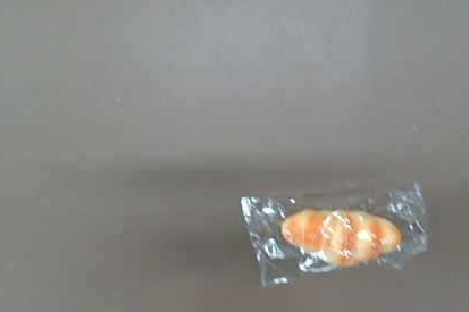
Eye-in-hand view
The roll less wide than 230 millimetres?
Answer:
yes
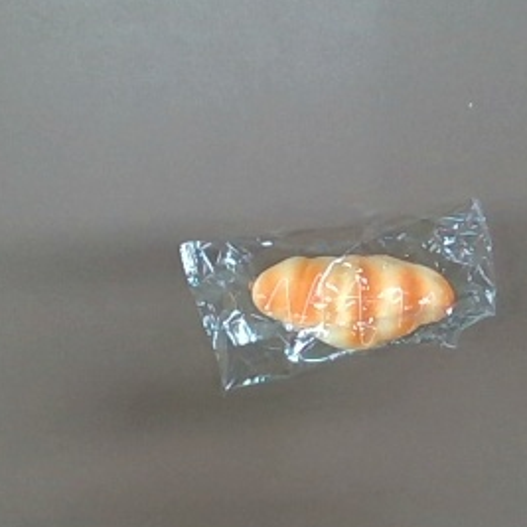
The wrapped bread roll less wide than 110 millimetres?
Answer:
yes
